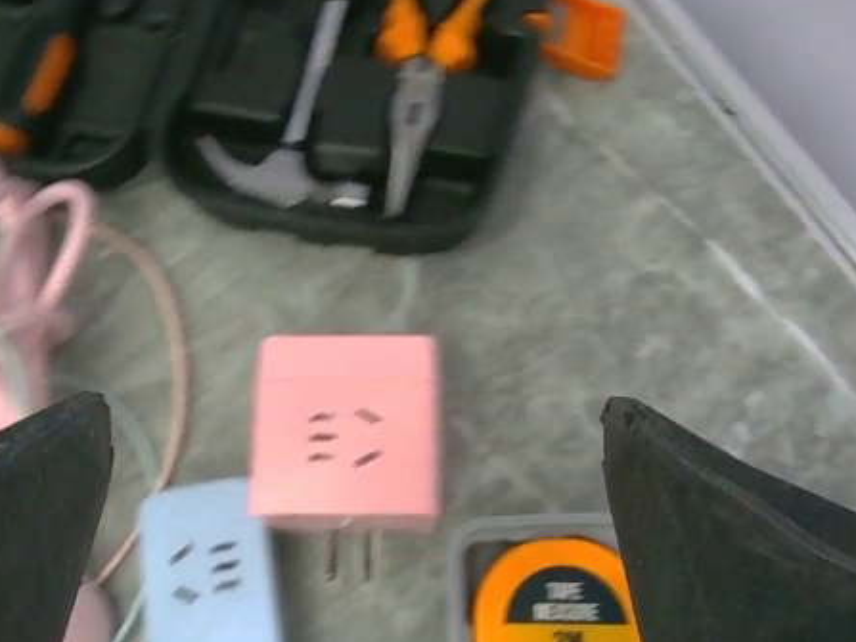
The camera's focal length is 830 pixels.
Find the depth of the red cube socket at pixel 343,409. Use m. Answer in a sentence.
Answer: The camera is separated from the red cube socket at pixel 343,409 by 0.269 m.
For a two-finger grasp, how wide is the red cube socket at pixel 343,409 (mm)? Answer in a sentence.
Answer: The true width of the red cube socket at pixel 343,409 is 60 mm.
